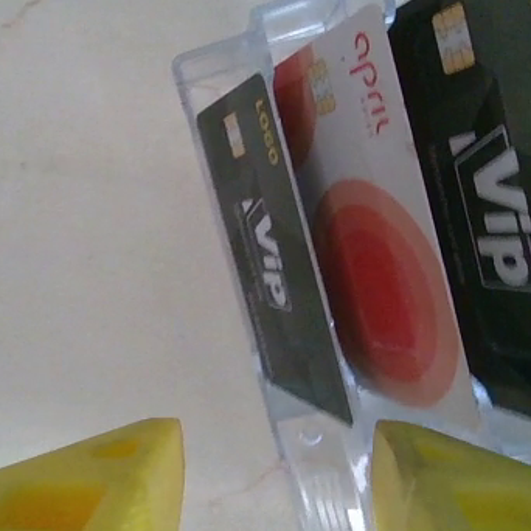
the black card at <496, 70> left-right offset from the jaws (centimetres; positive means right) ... 3.6
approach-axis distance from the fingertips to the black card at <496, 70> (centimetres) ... 3.4
